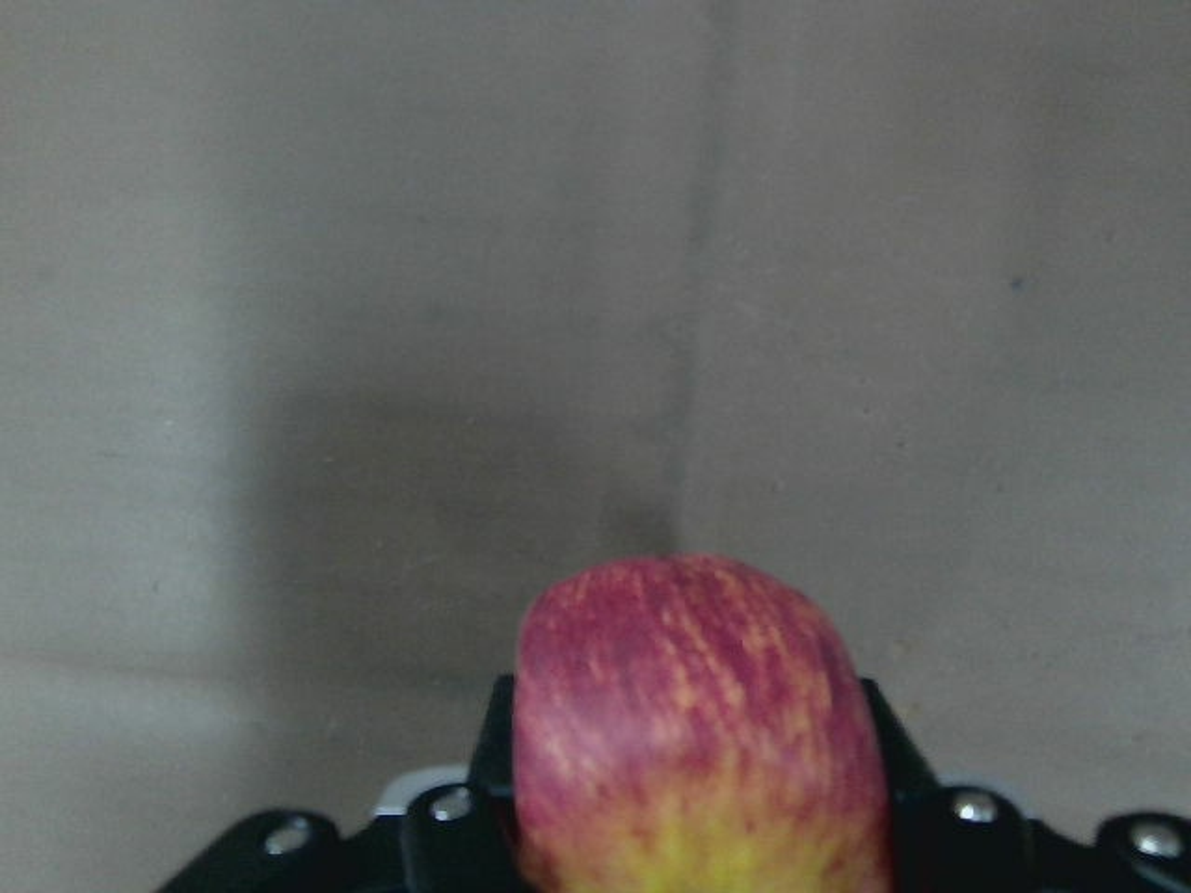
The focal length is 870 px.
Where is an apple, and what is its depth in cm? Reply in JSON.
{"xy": [696, 754], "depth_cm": 10.8}
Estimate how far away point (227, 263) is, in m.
0.18
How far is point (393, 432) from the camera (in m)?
0.18
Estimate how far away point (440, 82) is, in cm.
16.8
